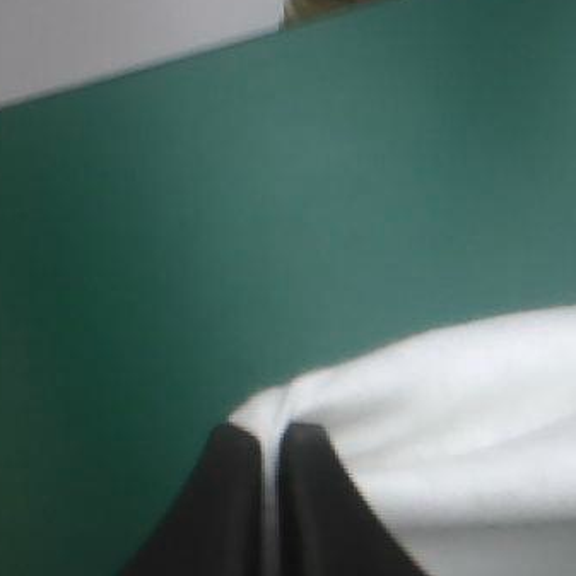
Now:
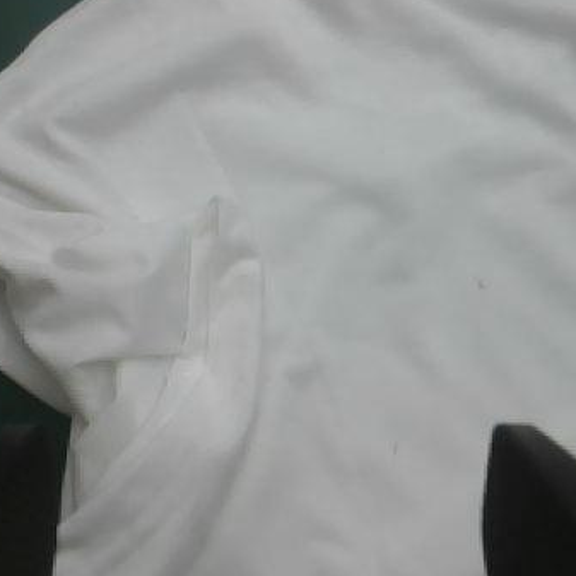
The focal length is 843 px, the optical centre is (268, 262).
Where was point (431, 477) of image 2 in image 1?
out of view
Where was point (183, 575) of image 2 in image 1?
out of view
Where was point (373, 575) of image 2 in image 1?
out of view
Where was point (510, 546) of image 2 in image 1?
on the gripper
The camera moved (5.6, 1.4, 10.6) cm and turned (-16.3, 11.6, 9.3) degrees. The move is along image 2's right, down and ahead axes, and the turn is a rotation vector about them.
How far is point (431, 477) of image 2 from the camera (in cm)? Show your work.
Same point in image 1: out of view, so can't triangulate
Depth ≈ 28.3 cm
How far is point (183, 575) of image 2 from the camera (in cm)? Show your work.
Same point in image 1: out of view, so can't triangulate
Depth ≈ 25.6 cm
